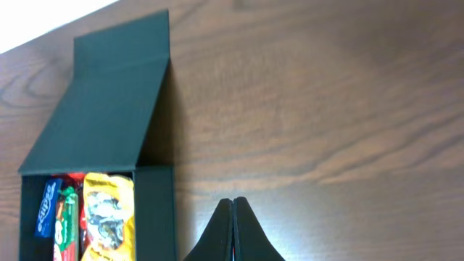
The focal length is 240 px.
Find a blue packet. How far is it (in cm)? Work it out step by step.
Position in the image: (46, 218)
Edges: (44, 236), (52, 179)
Apparent span = sqrt((52 - 44)^2 + (236 - 179)^2) = 58 px
Actual span ≈ 7.7 cm
Depth = focal length * actual span / apparent span = 240 * 7.7 / 58 = 31.9 cm
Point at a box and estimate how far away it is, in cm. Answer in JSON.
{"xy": [92, 138], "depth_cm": 31.3}
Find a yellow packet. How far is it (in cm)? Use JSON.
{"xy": [109, 191], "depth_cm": 29.2}
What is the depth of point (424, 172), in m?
0.245
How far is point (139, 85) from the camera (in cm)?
34.2
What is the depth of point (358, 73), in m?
0.274
